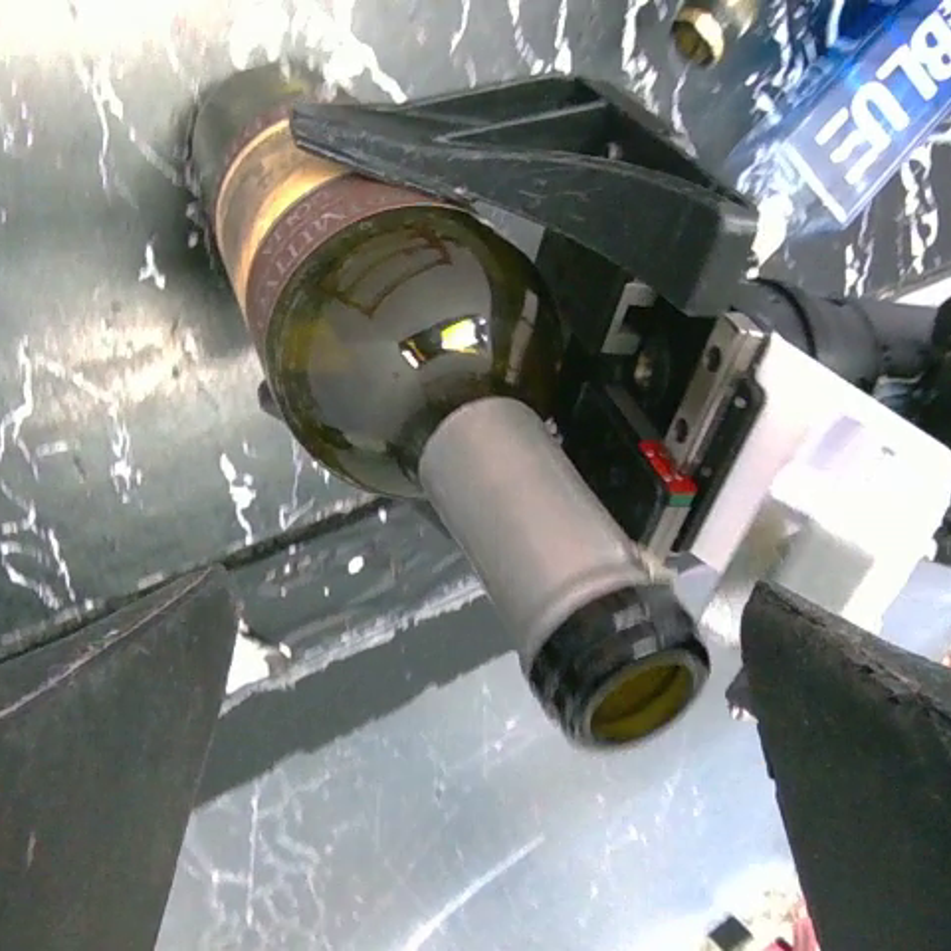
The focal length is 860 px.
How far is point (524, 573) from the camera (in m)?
0.161
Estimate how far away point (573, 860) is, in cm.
61.1
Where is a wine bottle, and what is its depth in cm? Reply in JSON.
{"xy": [391, 298], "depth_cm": 19.3}
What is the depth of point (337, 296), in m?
0.196
